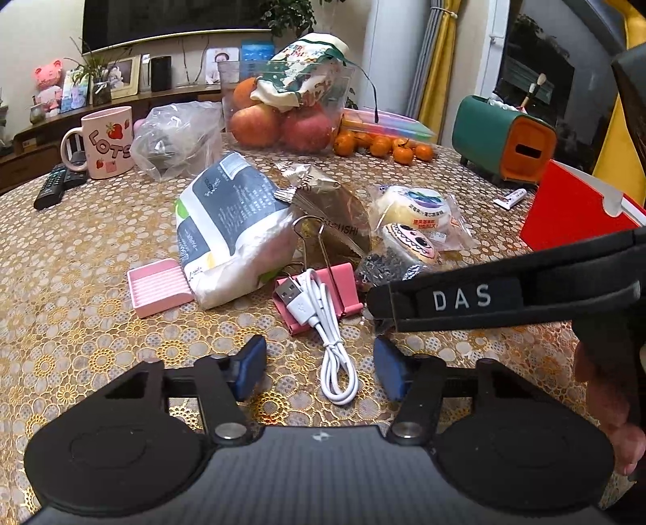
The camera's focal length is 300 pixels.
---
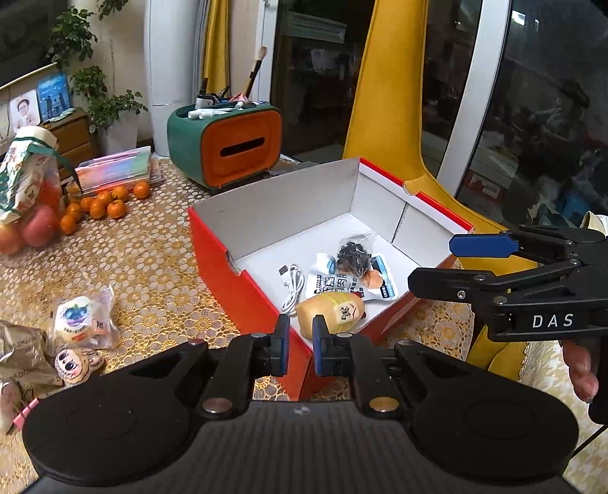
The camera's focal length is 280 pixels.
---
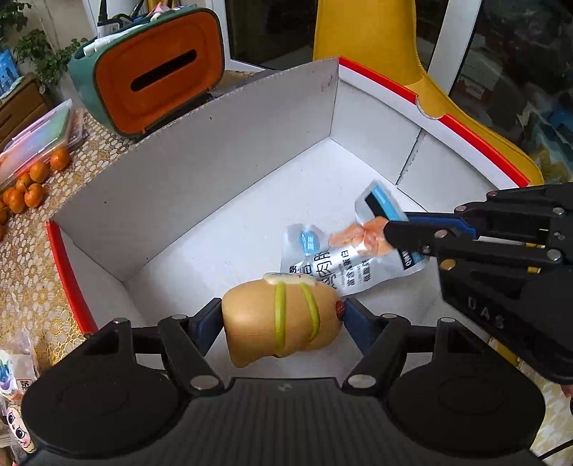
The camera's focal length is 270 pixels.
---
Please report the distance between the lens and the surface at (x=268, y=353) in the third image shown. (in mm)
129
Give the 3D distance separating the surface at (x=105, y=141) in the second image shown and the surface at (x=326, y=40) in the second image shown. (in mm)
1549
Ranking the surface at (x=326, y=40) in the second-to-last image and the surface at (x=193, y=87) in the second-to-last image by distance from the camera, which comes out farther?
surface at (x=326, y=40) in the second-to-last image
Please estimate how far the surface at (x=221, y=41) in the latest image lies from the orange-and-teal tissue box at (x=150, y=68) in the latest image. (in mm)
113
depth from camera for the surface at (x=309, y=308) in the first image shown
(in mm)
164
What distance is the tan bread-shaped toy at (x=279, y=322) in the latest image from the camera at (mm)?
125
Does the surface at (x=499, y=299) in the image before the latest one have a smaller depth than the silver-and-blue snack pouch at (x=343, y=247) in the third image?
Yes
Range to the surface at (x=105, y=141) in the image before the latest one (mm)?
1229
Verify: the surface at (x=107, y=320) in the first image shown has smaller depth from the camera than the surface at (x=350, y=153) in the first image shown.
Yes
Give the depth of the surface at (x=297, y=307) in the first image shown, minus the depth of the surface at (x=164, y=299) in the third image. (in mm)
-41
